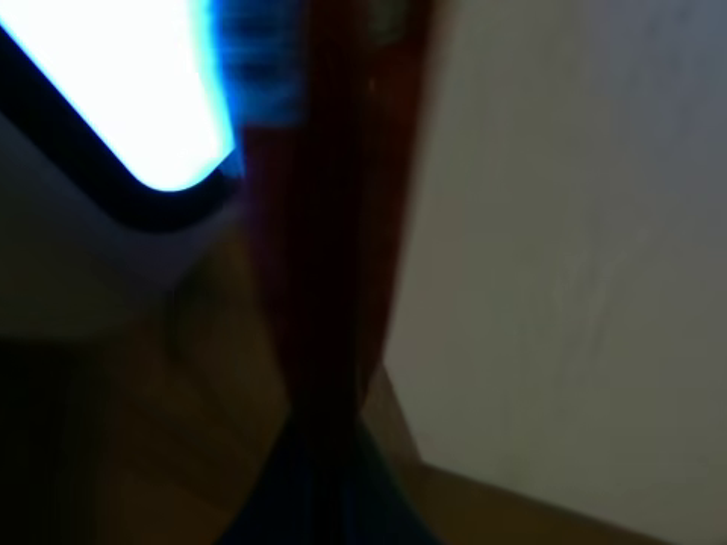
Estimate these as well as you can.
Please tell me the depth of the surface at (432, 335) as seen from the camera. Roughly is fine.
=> Maybe 0.36 metres.
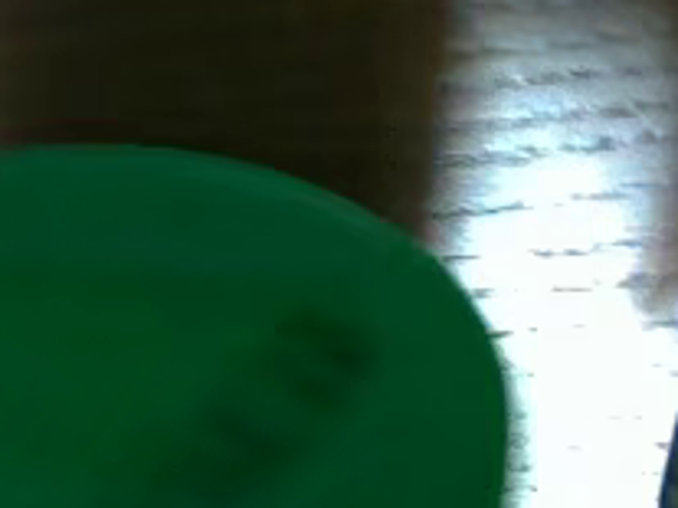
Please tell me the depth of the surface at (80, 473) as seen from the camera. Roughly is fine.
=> Maybe 0.07 metres.
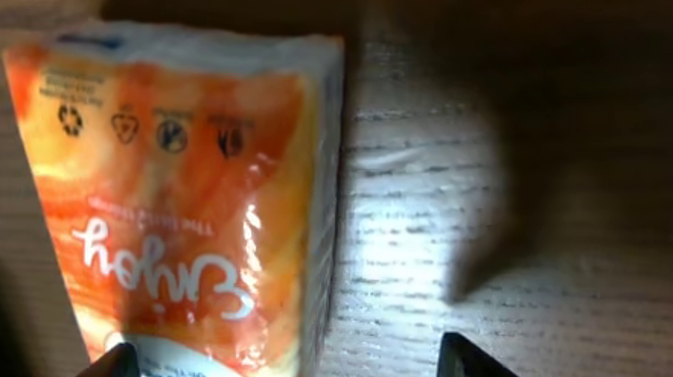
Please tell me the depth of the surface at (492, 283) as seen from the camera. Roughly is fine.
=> Maybe 0.10 metres.
